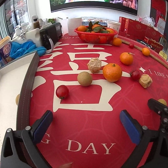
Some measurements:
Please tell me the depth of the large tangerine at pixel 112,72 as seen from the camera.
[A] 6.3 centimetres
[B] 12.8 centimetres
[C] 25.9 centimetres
B
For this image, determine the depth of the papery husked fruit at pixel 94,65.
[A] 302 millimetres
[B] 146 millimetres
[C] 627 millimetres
B
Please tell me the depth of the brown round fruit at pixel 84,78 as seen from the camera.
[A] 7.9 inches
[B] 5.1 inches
B
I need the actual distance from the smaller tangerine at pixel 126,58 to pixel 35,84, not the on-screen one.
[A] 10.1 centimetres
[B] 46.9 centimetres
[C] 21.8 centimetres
C
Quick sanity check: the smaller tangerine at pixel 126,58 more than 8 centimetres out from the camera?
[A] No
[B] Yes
B
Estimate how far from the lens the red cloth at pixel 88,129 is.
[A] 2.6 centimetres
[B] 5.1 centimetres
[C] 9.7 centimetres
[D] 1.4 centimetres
C
